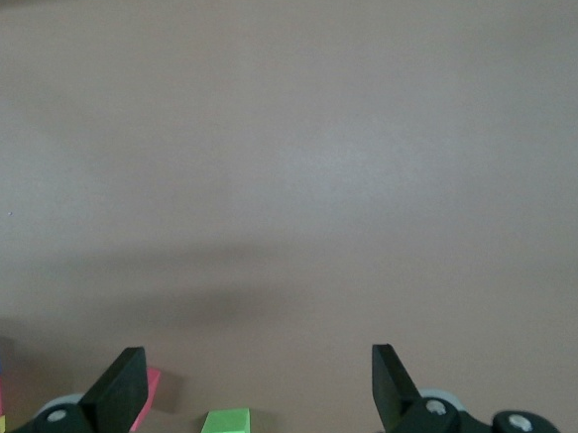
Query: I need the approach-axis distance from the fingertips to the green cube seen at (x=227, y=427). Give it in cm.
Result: 33.4
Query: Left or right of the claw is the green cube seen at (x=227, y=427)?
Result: left
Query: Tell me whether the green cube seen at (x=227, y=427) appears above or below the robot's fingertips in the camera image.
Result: below
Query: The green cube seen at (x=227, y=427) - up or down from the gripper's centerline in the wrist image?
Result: down
